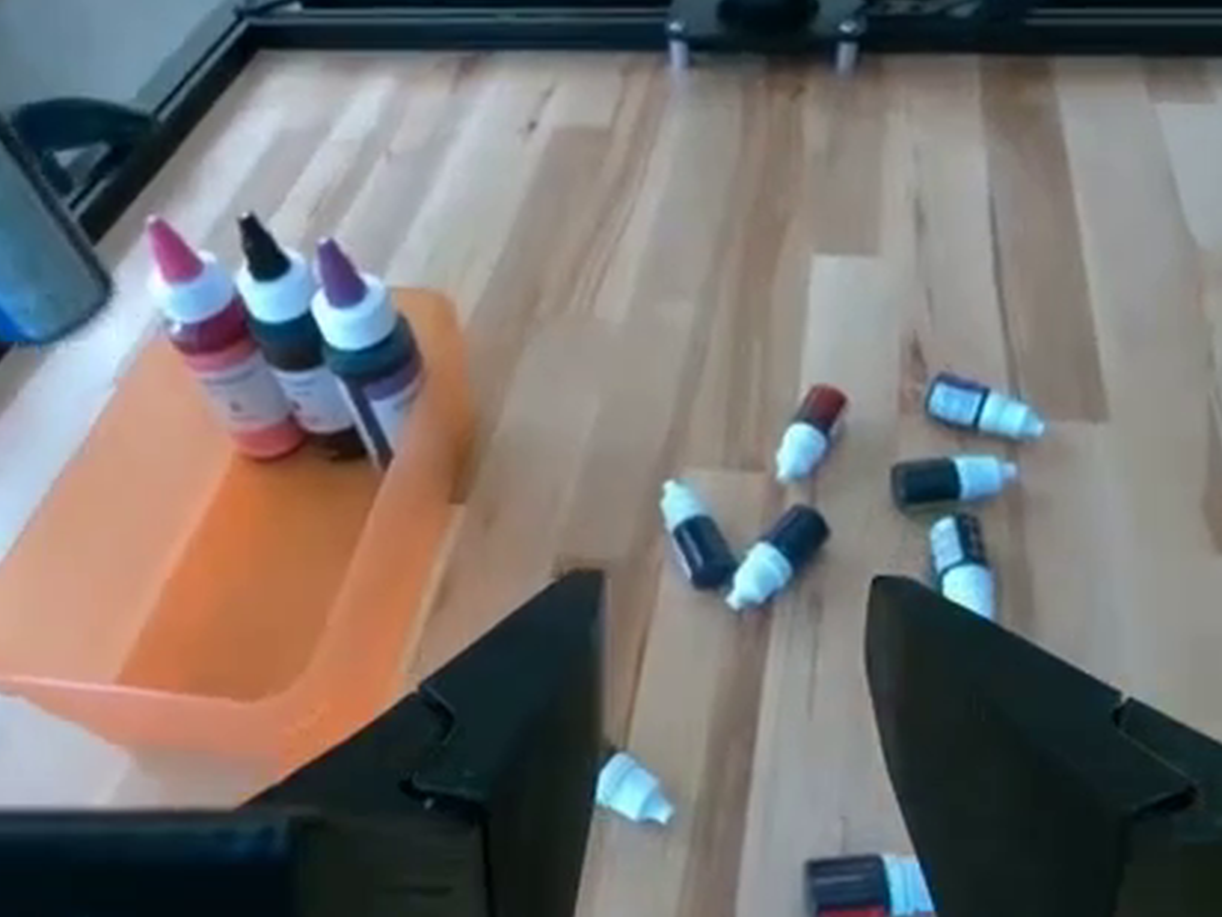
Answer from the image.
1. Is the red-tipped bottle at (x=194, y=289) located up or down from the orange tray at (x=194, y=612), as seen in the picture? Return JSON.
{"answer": "up"}
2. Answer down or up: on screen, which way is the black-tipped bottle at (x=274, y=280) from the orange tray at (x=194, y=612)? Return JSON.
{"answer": "up"}
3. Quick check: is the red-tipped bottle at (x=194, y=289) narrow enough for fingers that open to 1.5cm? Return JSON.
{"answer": false}
